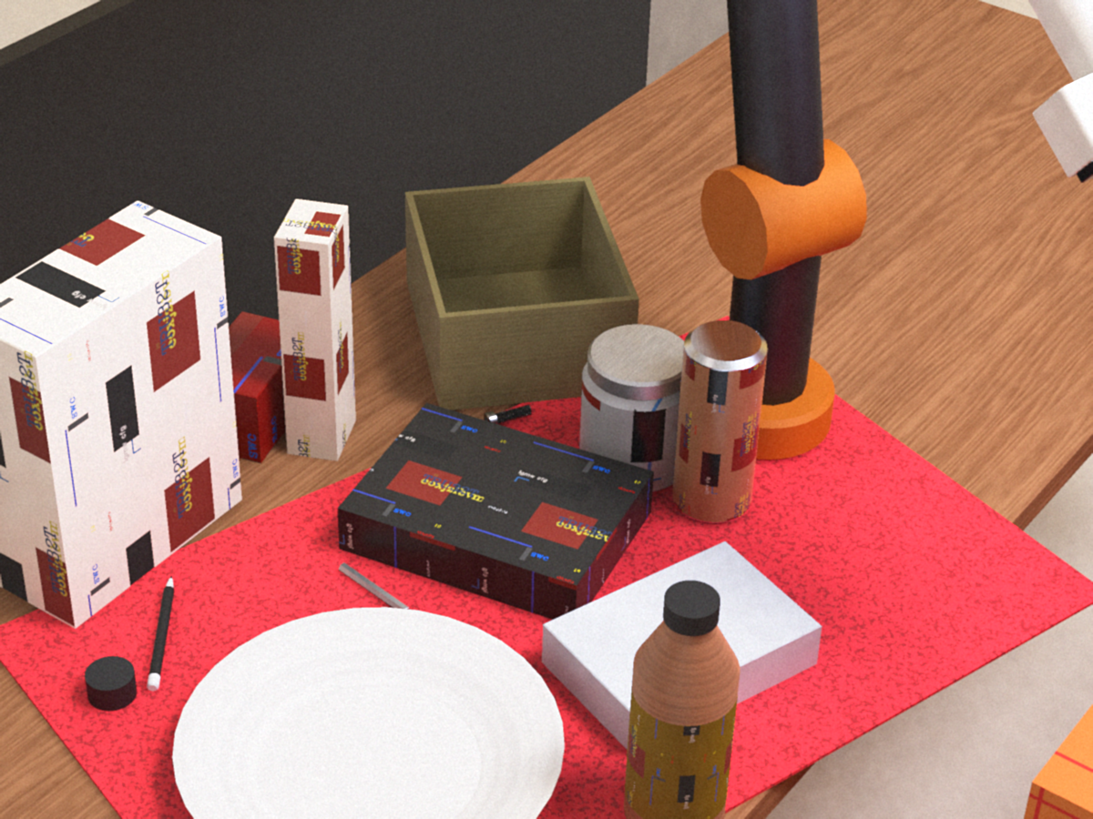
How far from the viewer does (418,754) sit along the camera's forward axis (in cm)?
128.2

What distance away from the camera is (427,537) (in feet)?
4.553

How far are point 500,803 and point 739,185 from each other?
1.406 ft

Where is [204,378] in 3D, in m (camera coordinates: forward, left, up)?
(1.380, 0.215, 0.020)

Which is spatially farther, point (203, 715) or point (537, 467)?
point (537, 467)

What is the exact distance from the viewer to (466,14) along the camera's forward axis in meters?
2.073

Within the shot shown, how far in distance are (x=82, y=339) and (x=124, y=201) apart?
534 mm

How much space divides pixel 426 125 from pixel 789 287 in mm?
723

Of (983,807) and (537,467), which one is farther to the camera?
(983,807)

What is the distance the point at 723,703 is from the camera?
1.177 meters

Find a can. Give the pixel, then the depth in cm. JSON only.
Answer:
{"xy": [719, 420], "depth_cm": 140.2}

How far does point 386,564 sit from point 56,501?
22.5cm

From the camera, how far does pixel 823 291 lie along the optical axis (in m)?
1.687

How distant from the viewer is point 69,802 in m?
1.255

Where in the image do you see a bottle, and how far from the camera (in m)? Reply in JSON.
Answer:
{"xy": [682, 712], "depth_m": 1.171}

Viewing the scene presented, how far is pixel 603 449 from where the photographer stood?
4.795ft

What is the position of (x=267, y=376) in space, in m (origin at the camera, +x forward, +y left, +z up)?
(1.487, 0.189, 0.023)

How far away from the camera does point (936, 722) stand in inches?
88.63

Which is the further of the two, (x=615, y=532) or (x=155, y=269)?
(x=615, y=532)
